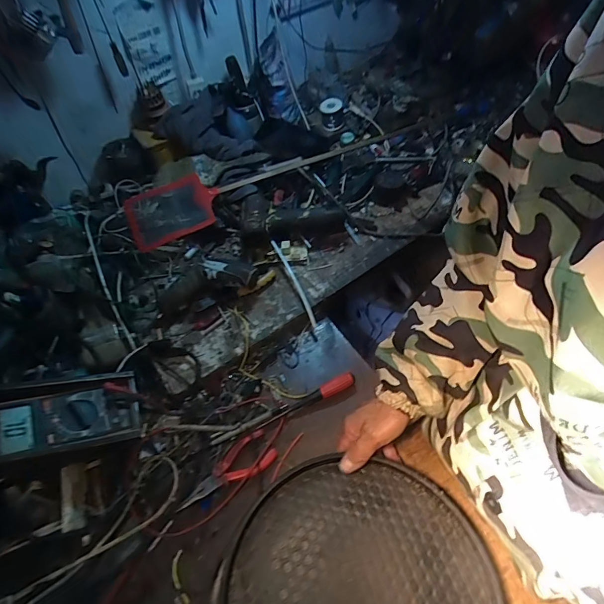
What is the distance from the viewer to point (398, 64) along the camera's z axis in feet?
3.616

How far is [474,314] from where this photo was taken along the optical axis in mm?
410

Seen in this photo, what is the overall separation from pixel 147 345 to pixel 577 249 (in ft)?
1.929

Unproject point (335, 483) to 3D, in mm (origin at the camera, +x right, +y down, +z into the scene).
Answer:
(42, 231, 490)

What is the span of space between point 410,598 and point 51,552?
0.421 m

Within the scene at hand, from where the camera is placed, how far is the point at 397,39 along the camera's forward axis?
3.518 feet

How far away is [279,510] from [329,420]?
147 mm

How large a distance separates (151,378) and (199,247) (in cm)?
27.2

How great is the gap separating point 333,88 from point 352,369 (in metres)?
0.748

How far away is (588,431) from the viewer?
0.741 ft

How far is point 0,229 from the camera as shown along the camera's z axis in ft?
2.246

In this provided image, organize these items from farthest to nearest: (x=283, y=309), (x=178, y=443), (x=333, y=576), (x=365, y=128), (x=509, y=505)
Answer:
(x=365, y=128)
(x=283, y=309)
(x=178, y=443)
(x=333, y=576)
(x=509, y=505)

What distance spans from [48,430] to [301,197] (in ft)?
1.950

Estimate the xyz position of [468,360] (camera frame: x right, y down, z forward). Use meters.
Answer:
(0.183, 0.064, 0.422)

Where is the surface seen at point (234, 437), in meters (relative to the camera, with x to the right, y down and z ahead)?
(-0.098, 0.195, 0.554)

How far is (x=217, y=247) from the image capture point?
75.7 centimetres

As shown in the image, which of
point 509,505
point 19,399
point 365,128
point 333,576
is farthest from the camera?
point 365,128

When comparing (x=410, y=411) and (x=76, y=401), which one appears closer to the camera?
(x=410, y=411)

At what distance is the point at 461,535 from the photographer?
44.8cm

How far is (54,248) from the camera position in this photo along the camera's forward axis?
0.661 metres

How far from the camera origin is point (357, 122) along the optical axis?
0.951m

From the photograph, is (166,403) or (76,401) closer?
(76,401)

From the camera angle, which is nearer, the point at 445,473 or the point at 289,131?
the point at 445,473
